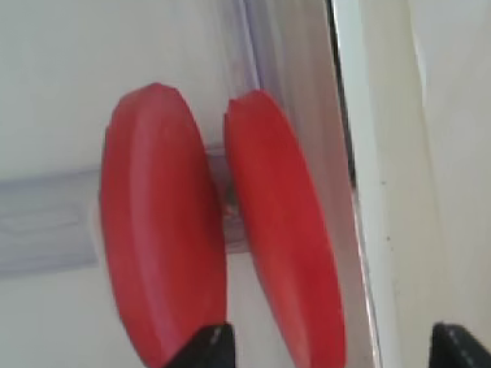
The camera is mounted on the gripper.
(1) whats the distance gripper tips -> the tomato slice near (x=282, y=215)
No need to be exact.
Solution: 0.03 meters
